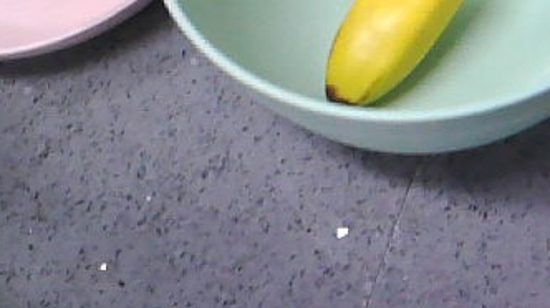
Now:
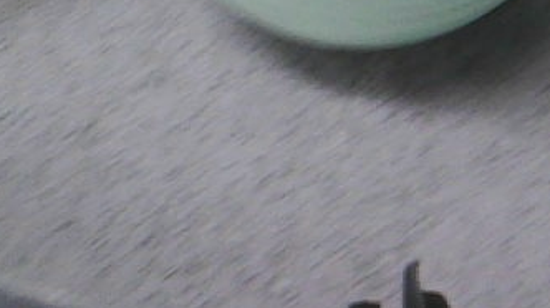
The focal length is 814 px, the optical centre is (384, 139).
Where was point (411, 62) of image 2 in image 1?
[471, 147]
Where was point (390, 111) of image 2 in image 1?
[447, 202]
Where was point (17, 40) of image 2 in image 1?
[88, 123]
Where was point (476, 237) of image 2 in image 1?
out of view
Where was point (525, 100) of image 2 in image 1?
out of view
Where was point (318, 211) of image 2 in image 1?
out of view
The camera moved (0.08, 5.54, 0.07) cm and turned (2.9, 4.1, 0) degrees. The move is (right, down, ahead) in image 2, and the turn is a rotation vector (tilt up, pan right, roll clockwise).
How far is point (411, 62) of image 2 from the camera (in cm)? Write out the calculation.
Same point in image 1: (471, 147)
Lens distortion: small
With the camera's turn undone = (471, 147) rotated by (-2.9, -4.1, 0) degrees = (413, 188)
Disparity in y = 188 - 62 = 126 px
Pixels from centre = 188 - 139 = 49 px
Depth = (focal length · move down - pixels from centre · move ahead) / disparity = (814 · 5.54 - 49 · 0.07) / 126 = (4509.56 - 3.43) / 126 = 4506.13 / 126 = 35.8 cm
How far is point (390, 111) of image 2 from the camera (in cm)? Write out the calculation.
Same point in image 1: (447, 202)
Lens distortion: small
With the camera's turn undone = (447, 202) rotated by (-2.9, -4.1, 0) degrees = (389, 243)
Disparity in y = 243 - 111 = 132 px
Pixels from centre = 243 - 139 = 104 px
Depth = (focal length · move down - pixels from centre · move ahead) / disparity = (814 · 5.54 - 104 · 0.07) / 132 = (4509.56 - 7.28) / 132 = 4502.28 / 132 = 34.1 cm
